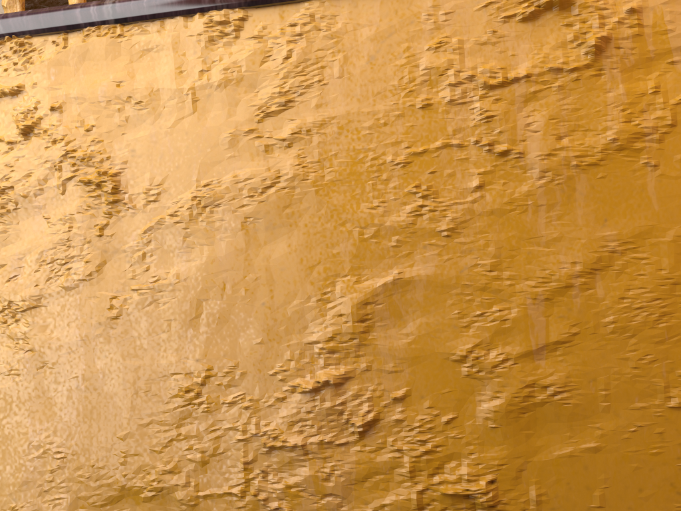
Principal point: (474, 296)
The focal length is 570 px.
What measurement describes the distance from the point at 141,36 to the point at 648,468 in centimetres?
119

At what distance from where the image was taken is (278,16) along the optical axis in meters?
1.01

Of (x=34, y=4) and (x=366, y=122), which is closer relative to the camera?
(x=366, y=122)

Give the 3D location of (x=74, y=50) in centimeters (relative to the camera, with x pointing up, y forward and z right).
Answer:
(45, 104, -75)

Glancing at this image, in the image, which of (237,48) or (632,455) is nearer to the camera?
(632,455)

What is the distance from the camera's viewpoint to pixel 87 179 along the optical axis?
1028 mm

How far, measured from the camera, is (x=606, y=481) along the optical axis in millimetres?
945

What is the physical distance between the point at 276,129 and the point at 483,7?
1.37ft

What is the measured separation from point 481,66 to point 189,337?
2.29 ft

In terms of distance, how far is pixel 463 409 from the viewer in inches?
38.1

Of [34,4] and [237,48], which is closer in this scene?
[237,48]

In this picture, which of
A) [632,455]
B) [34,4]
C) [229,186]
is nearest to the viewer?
[632,455]

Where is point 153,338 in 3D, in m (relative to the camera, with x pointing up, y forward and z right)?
(-0.08, 1.02, -0.58)

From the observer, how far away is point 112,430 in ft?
3.35

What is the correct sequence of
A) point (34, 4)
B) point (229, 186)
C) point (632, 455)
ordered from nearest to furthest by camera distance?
1. point (632, 455)
2. point (229, 186)
3. point (34, 4)

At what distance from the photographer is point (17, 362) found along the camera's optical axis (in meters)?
1.04

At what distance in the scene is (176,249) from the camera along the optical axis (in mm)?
1020

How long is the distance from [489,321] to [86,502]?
0.79 metres

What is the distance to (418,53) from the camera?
3.24ft

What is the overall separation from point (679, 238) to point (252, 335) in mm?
753

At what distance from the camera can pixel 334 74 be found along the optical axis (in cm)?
100

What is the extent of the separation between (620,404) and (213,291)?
74 centimetres

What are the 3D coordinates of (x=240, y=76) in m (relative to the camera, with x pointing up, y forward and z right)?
(0.39, 1.02, -0.43)
